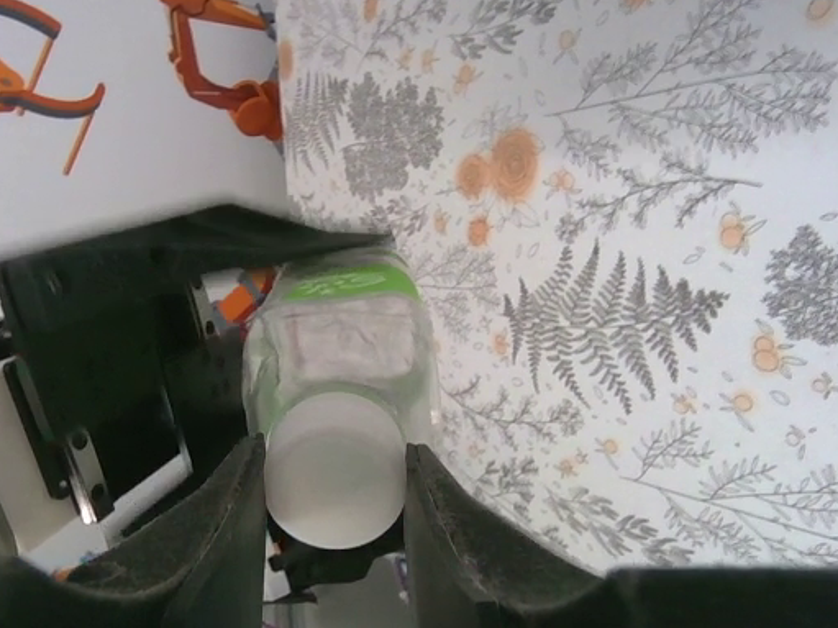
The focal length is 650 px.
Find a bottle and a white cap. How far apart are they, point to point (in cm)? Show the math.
Bottle: at (338, 356), depth ≈ 17.2 cm
White cap: at (335, 466), depth ≈ 13.7 cm
Difference in the image plane ≈ 2.4 cm
Depth difference = 17.2 - 13.7 = 3.5 cm
Total distance = √(difference in the image plane² + depth difference²) = √(2.4² + 3.5²) = 4.2 cm
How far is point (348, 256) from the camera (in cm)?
22.1
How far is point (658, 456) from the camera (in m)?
0.357
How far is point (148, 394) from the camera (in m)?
0.235
